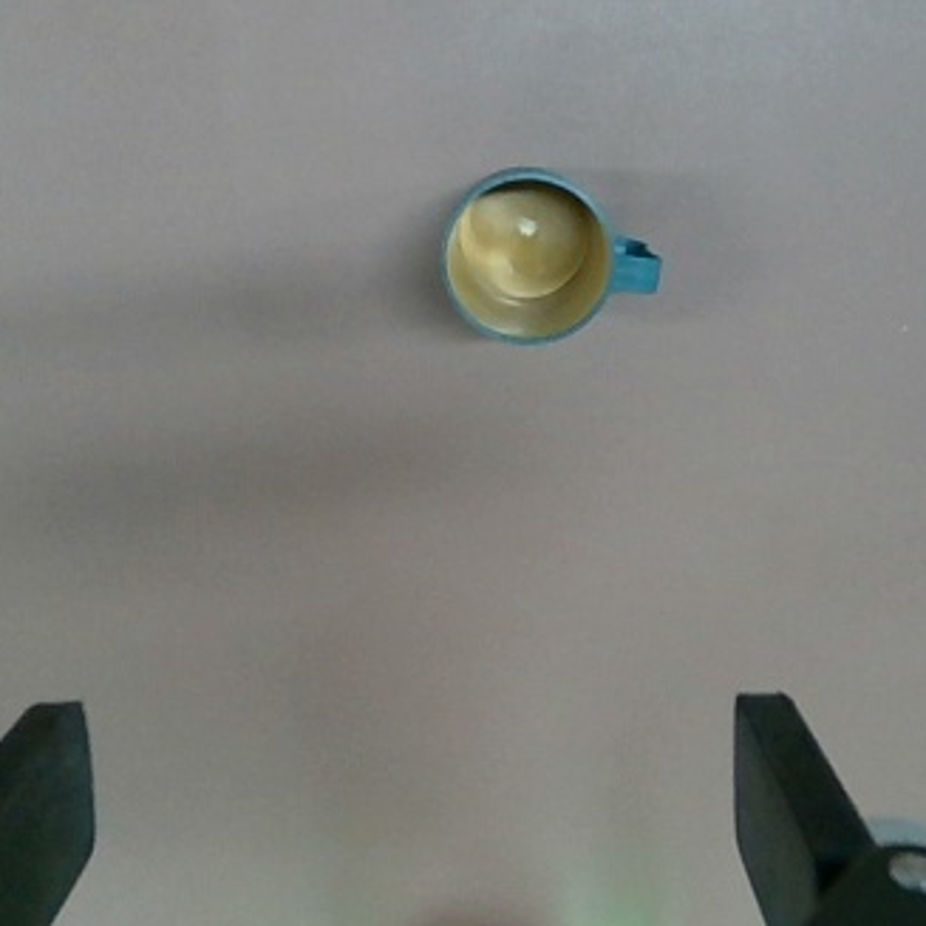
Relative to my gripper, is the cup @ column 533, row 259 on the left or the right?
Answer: Right, that's it.
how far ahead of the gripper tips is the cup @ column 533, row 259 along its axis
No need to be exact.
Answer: I'd say 45 centimetres.
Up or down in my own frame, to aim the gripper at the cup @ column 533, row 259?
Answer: Move up.
